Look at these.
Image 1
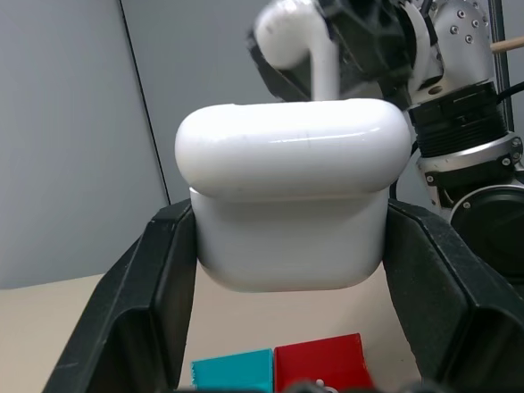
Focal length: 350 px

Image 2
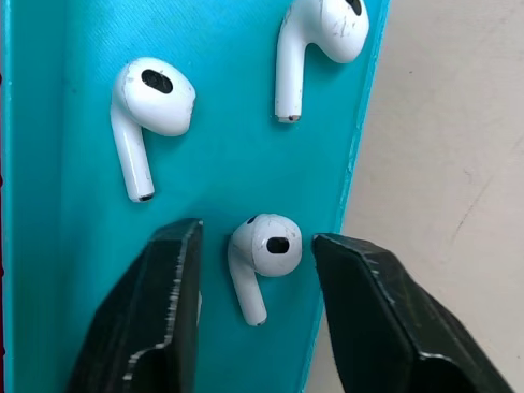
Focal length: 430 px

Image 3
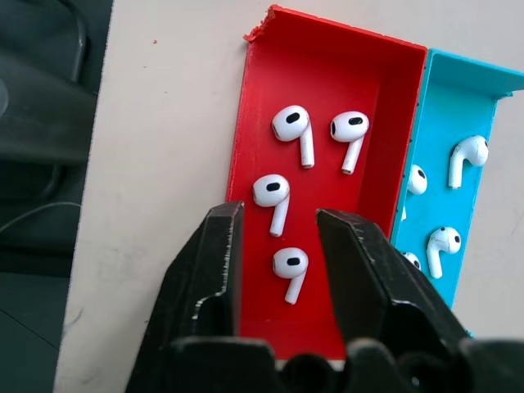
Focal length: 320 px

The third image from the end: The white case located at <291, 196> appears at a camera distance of 8 cm.
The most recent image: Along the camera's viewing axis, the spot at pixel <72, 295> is 15 cm out.
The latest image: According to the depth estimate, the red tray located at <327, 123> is 16 cm from the camera.
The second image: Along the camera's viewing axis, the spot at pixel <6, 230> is 7 cm out.
